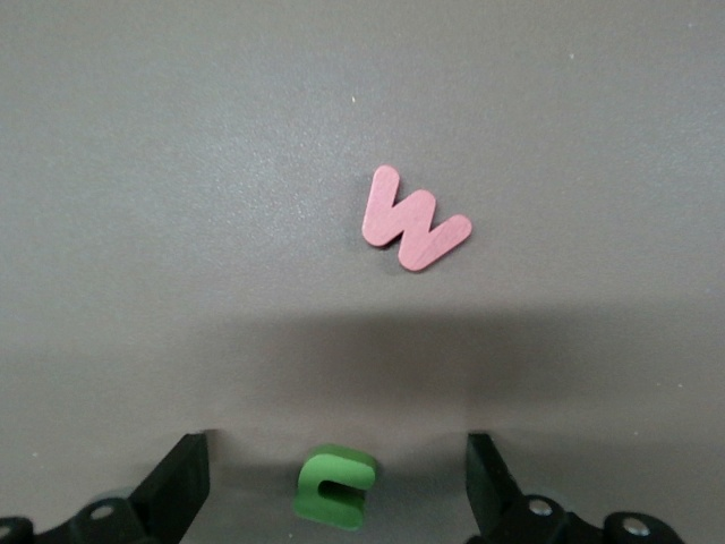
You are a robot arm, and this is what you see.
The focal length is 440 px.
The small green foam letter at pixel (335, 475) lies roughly 0.9 inches from the fingertips.
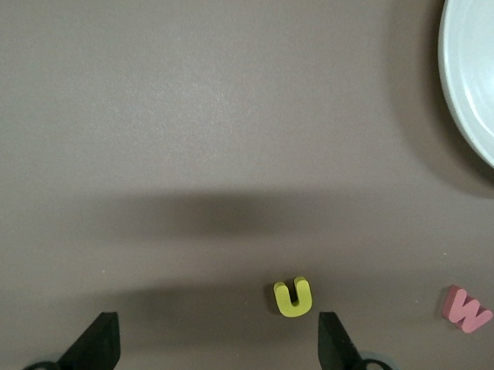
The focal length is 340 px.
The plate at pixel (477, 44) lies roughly 9.2 inches from the fingertips.
